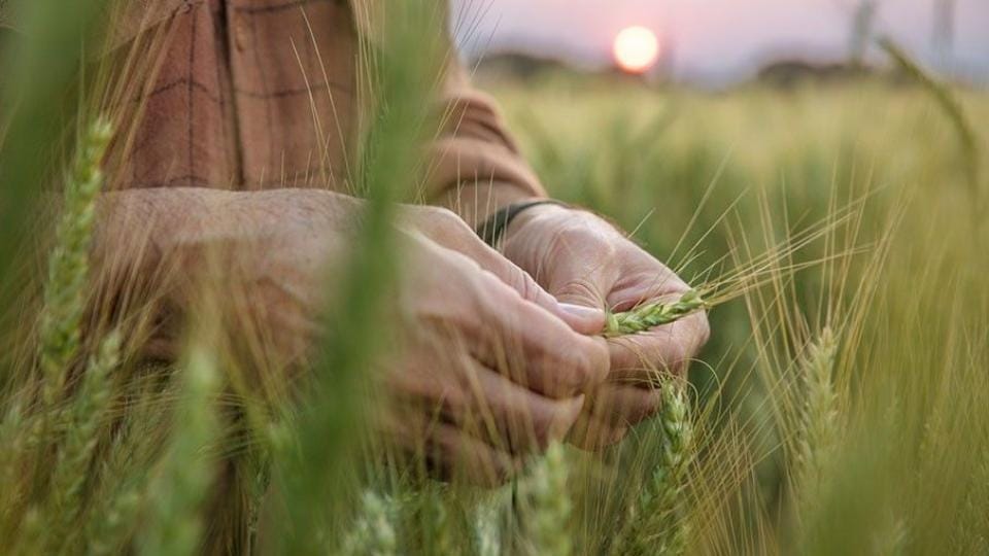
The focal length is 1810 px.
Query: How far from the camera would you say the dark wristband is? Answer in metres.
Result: I'd estimate 1.32 m.
